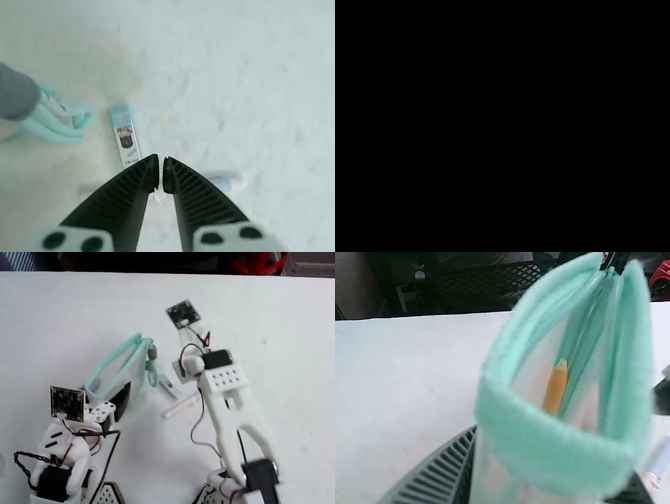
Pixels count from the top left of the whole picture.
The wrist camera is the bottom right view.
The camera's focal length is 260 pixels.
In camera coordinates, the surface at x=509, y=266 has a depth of 70.0 cm.
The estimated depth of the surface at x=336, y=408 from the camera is 32.0 cm.
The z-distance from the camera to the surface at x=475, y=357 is 39.3 cm.
